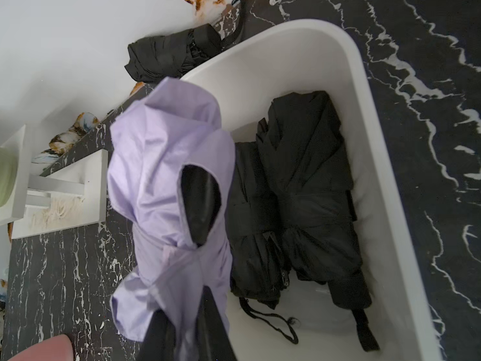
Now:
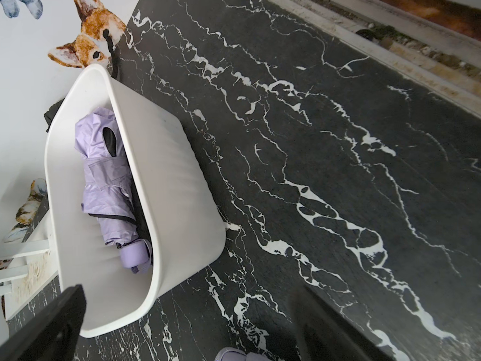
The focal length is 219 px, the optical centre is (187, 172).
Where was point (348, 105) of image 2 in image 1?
out of view
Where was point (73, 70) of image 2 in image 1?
[182, 4]
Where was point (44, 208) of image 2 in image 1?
[86, 148]
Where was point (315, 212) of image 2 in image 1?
out of view
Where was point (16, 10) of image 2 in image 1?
out of view
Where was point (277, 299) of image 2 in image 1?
out of view
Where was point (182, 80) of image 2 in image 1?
hidden
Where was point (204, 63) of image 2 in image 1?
[404, 71]
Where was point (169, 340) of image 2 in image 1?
out of view
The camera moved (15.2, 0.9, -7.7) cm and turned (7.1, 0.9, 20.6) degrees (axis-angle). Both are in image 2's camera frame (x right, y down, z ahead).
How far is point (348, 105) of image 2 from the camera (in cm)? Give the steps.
In image 1: out of view, so can't triangulate
Depth ≈ 20.5 cm
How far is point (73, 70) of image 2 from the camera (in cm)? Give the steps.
In image 1: (182, 4)
Lens distortion: small, but non-square pixels can throw off triangulation
Depth ≈ 49.3 cm
